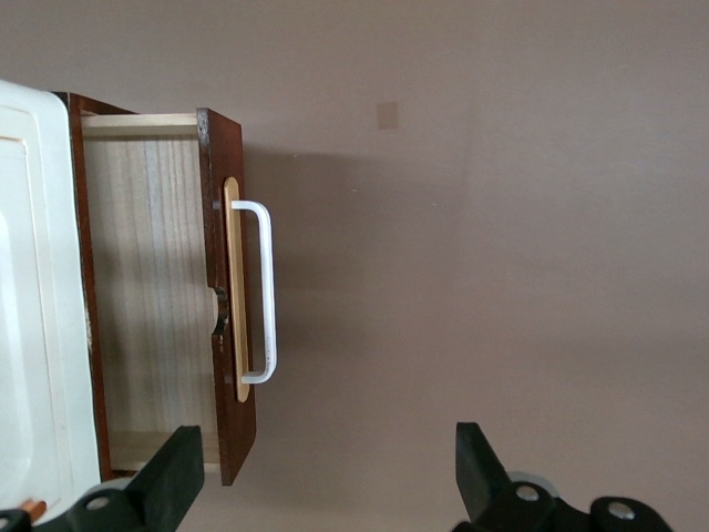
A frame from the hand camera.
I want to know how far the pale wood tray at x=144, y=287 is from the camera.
40.1cm

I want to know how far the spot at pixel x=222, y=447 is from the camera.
38.7cm

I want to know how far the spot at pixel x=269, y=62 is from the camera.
49.4cm

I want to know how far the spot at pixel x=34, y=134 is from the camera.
29.6cm

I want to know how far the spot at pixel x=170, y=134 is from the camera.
36.9cm

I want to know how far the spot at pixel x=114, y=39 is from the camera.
50.5cm

